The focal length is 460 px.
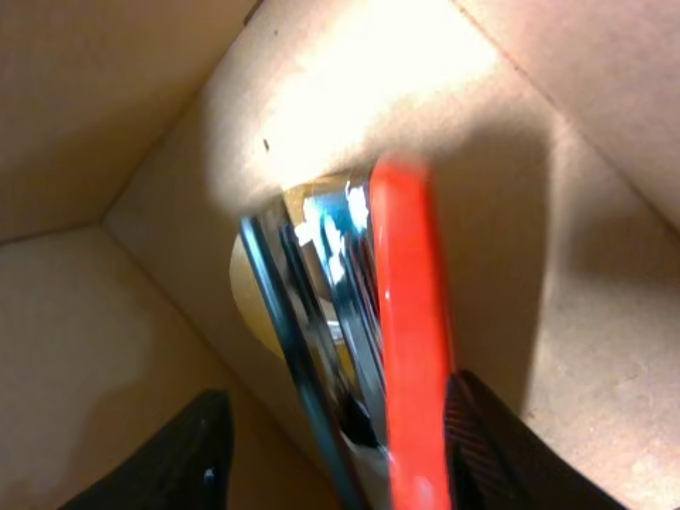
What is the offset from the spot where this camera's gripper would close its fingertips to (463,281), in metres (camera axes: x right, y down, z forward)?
(0.038, -0.027, 0.036)

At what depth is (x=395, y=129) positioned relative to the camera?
12.7cm

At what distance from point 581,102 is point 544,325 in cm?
5.8

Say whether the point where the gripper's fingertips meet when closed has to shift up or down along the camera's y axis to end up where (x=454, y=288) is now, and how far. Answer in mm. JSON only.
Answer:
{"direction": "up", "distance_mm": 25}

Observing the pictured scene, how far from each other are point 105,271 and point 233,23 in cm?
9.0

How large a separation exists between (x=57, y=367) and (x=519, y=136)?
136 millimetres

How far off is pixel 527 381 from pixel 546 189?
5.5cm

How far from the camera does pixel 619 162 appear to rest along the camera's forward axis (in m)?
0.111

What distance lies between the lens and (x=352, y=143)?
13.1 cm

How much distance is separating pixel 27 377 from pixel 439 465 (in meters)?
0.103

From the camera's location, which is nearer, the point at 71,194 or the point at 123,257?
the point at 71,194

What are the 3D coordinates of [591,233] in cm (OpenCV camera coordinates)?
(6.4, -0.6, 11.8)

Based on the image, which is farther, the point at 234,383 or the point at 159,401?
the point at 234,383

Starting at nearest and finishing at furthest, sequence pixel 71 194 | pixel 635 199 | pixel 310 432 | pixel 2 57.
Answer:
pixel 2 57 < pixel 635 199 < pixel 71 194 < pixel 310 432

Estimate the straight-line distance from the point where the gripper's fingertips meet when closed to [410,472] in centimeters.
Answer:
2.3

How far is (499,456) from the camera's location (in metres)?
0.065

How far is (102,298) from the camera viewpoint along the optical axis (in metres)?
0.146

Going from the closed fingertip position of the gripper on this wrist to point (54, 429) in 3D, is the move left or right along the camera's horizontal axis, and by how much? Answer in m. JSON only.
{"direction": "left", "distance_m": 0.067}

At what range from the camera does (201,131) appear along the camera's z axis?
14.4 cm

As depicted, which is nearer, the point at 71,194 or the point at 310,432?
the point at 71,194

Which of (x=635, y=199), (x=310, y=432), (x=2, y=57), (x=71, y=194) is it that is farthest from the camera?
(x=310, y=432)

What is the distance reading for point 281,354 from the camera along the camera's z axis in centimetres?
13.2

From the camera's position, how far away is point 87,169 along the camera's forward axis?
5.17 inches

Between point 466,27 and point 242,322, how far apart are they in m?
0.111

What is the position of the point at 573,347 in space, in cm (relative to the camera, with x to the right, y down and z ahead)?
(6.3, 2.5, 12.7)

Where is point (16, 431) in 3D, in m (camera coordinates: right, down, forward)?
(-0.076, 0.041, 0.104)

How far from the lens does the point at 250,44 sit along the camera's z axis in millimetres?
132
